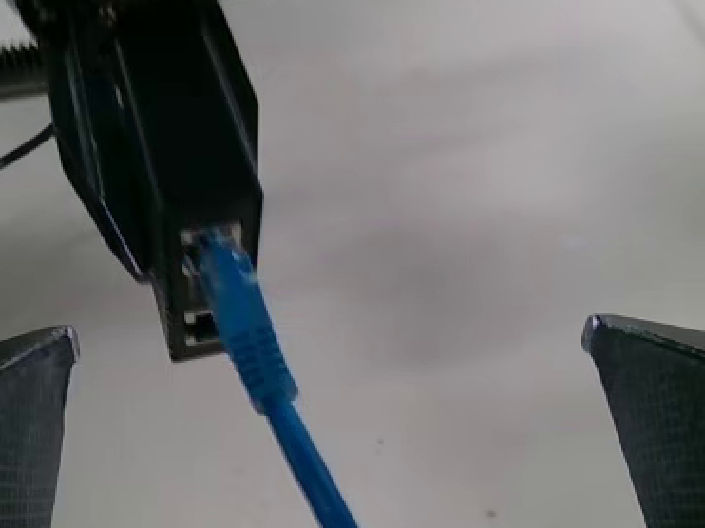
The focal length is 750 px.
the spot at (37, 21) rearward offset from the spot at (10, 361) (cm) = 8.6
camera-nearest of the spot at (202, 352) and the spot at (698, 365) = spot at (698, 365)
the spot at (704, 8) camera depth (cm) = 40.7
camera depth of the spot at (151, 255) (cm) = 14.1
